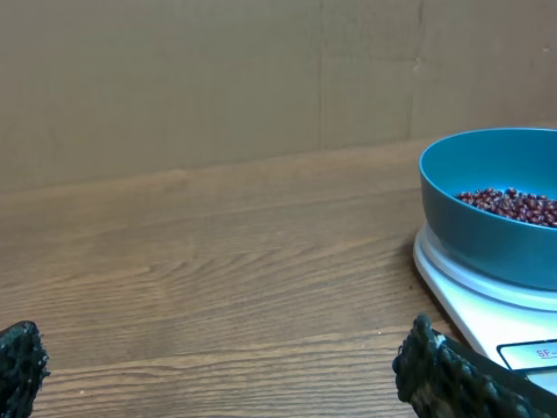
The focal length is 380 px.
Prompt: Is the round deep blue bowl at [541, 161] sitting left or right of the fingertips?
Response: Confirmed: right.

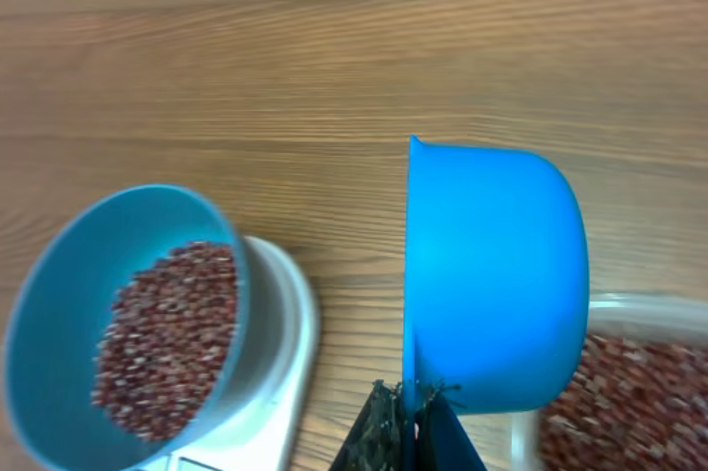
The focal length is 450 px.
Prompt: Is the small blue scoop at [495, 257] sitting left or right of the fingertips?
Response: Confirmed: right.

